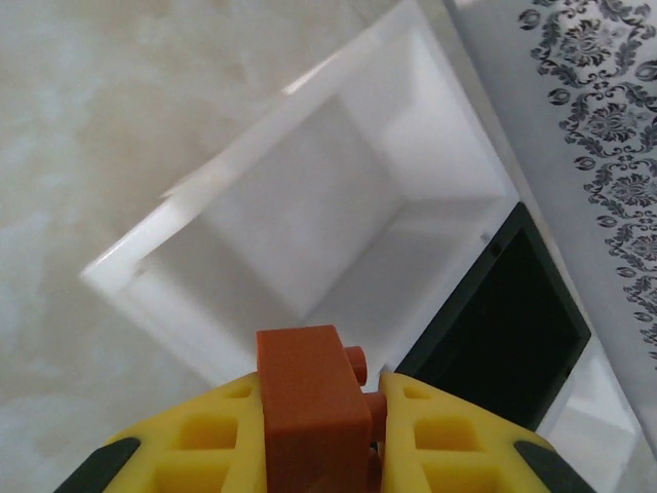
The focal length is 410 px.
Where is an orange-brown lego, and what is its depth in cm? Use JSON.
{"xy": [320, 426], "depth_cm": 6.8}
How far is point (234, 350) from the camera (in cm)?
18.4
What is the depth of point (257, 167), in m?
0.227
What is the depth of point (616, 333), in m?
0.419
